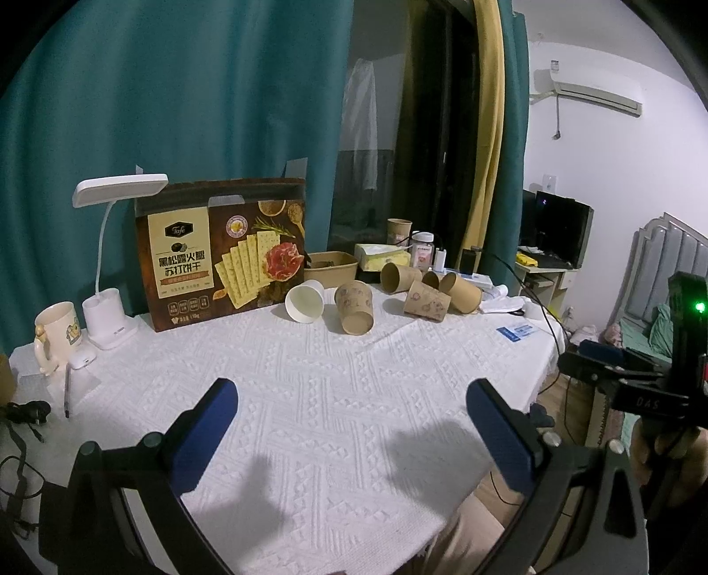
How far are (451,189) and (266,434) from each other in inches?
49.34

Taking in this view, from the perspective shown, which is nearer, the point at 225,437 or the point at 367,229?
the point at 225,437

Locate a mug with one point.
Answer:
(55, 336)

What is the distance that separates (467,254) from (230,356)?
644 millimetres

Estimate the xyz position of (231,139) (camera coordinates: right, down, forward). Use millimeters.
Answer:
(-261, -356, 476)

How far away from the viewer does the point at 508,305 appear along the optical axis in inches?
23.31

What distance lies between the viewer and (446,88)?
0.947 meters

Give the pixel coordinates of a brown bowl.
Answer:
(332, 265)

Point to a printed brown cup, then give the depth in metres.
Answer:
[354, 307], 0.457 metres

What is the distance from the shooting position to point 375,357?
1.384 feet

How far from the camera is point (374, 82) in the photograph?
1.209 metres

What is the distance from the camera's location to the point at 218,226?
421 mm

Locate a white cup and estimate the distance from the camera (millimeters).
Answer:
(304,300), 497 millimeters

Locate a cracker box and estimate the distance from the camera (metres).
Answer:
[221, 252], 0.444 metres

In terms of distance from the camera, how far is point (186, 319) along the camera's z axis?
1.450 feet

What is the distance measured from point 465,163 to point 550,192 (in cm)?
107.3

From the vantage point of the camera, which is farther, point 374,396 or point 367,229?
point 367,229

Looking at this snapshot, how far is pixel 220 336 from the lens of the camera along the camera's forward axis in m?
0.433

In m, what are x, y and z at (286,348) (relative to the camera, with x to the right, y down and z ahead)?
(-0.103, 0.075, 0.425)

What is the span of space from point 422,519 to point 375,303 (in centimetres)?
45.6

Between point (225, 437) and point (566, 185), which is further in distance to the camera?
point (566, 185)

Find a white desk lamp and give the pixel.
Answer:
[105,316]

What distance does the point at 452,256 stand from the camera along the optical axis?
3.926 feet
